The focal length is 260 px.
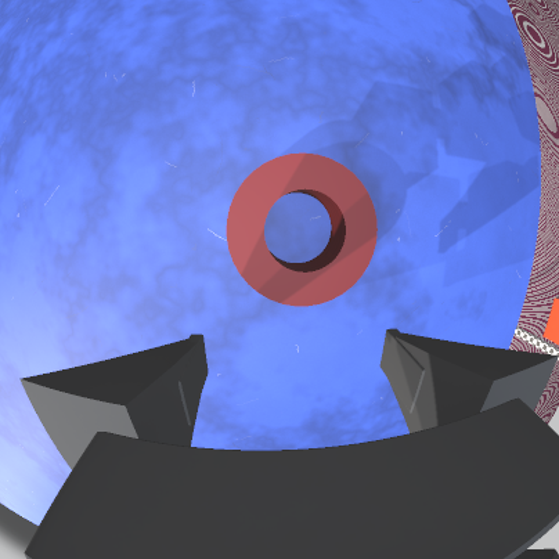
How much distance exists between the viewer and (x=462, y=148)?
116mm

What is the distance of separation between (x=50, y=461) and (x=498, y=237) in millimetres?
417

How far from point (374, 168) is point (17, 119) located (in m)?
0.207

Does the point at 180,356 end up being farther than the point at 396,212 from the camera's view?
No

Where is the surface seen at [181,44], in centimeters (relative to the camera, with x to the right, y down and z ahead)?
(-4.7, -11.5, 8.7)

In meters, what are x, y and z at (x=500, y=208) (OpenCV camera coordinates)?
(0.146, -0.047, 0.128)

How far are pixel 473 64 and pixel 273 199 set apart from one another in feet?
0.583

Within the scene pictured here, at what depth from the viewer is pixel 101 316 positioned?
0.380ft

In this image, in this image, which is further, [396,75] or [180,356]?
[396,75]

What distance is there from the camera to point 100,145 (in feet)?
0.312

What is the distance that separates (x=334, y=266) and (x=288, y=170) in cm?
4.1

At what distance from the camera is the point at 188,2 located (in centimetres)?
7.8

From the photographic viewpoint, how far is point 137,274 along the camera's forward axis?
113 mm

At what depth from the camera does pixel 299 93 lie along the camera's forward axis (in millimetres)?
101

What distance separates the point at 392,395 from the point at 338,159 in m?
0.143

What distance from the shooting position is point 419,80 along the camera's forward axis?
10.4cm

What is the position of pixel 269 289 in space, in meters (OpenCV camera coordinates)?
(-0.004, 0.004, 0.103)

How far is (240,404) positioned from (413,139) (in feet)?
0.565

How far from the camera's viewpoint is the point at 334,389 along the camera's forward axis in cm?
14.2

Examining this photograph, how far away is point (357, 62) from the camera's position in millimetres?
99
